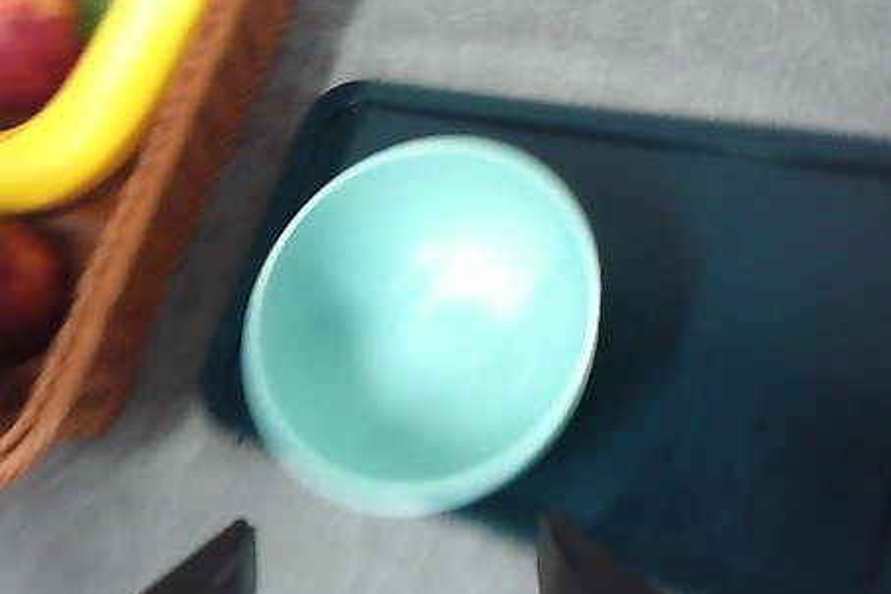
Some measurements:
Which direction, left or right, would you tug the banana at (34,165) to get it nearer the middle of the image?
Right.
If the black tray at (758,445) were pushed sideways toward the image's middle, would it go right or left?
Left.
